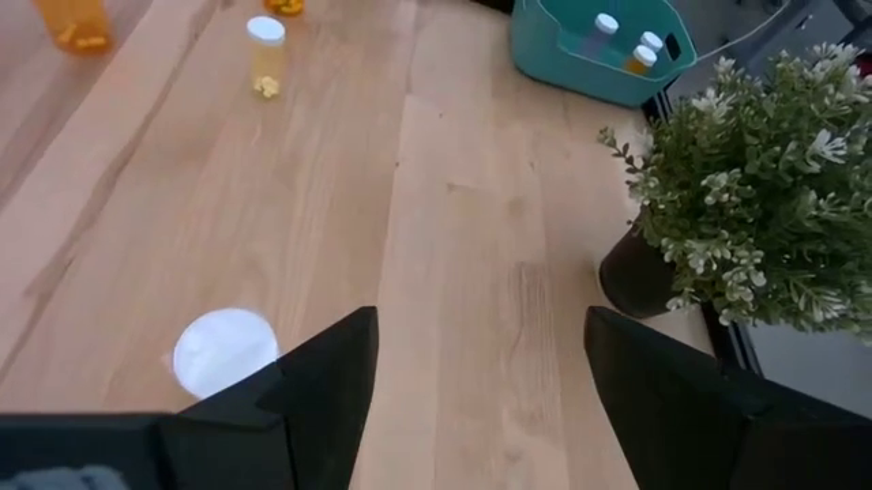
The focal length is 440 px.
Query: Scanning the image from right to left, would you reach the white cap at <265, 27> before or after the gripper?
Result: after
Query: Scanning the image right to left, which of the bottle at <71, 21> or the white cap at <265, 27> would the arm reach last?
Result: the bottle
